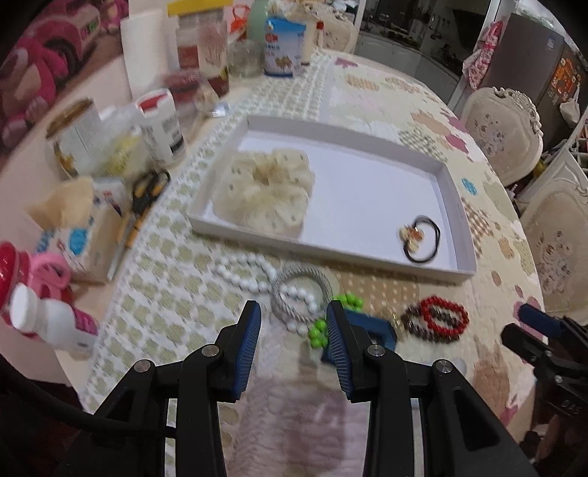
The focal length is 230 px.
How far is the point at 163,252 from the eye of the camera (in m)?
0.223

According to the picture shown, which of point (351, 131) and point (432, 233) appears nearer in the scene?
point (432, 233)

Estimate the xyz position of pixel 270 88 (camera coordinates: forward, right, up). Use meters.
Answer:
(0.452, -0.054, 0.348)

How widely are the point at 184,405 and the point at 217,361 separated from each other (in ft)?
0.075

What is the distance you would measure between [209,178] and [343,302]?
0.199m

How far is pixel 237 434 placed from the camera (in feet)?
0.465

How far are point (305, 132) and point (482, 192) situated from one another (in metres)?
0.377

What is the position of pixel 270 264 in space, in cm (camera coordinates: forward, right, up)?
(22.5, -2.3, -2.6)

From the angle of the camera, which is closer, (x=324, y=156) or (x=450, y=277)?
(x=450, y=277)

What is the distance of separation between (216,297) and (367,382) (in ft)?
0.575

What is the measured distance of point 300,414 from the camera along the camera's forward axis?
15.9cm

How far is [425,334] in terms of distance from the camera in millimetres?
199

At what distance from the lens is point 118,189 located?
0.732 feet

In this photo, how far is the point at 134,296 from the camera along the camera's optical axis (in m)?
0.196

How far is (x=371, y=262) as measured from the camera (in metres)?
0.220

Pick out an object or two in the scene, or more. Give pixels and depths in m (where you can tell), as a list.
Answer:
- white tray (330, 130): 0.327 m
- charm (418, 237): 0.259 m
- yellow-lidded jar (200, 44)
- cream scrunchie (264, 191): 0.242 m
- tin (72, 138)
- silvery bangle (301, 292)

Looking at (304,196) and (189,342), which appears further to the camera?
(304,196)

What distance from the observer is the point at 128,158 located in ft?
0.817
